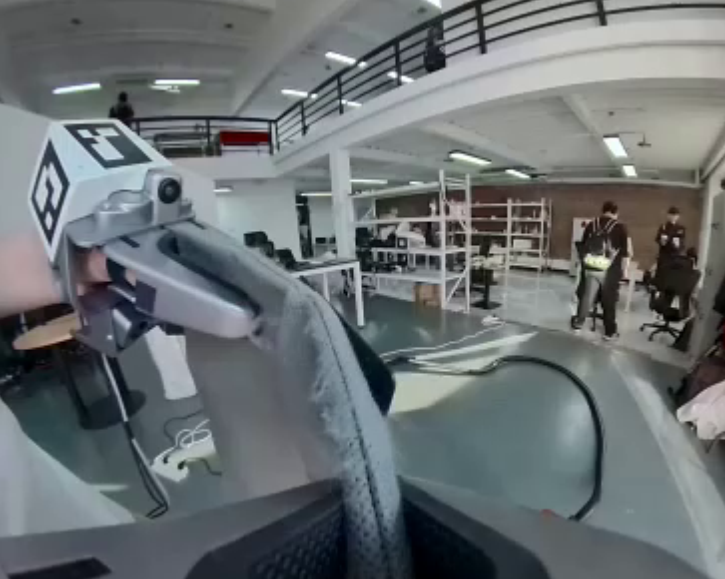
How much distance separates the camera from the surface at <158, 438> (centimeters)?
164.9 centimeters
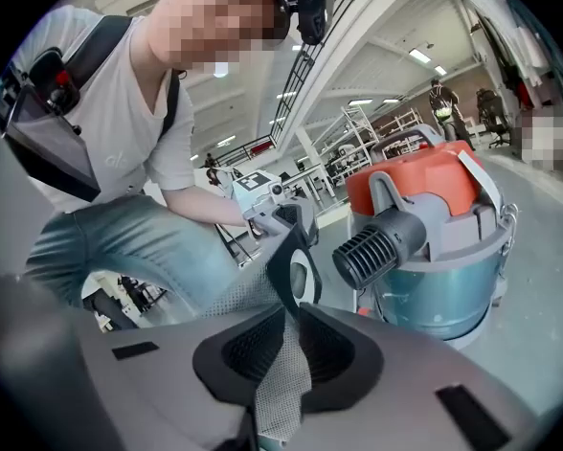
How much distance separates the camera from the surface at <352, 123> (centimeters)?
308.1 centimeters
